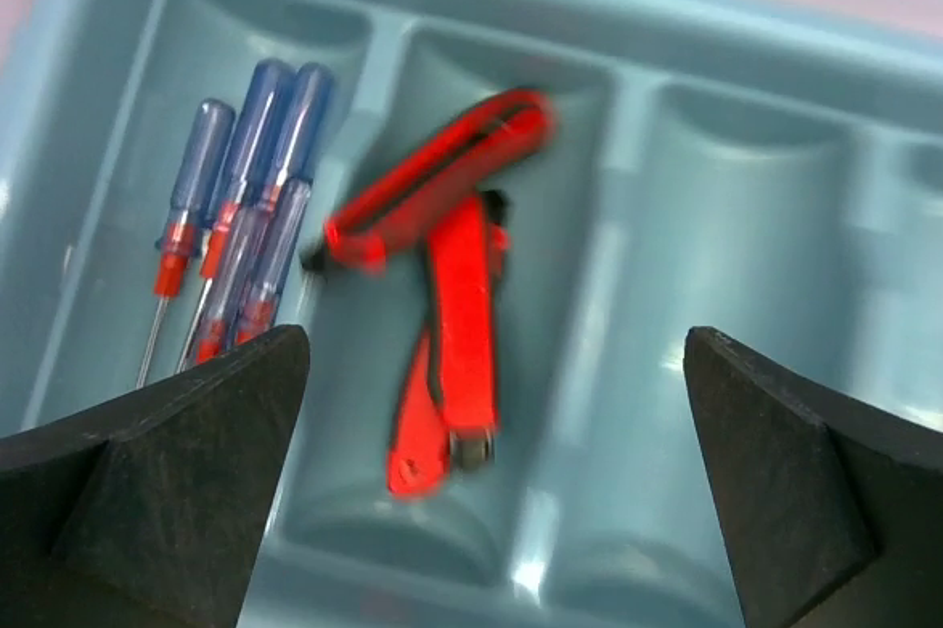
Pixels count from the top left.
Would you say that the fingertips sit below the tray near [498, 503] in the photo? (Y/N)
N
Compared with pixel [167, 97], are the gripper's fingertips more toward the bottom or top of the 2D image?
bottom
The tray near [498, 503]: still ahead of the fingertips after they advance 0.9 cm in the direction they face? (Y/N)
Y
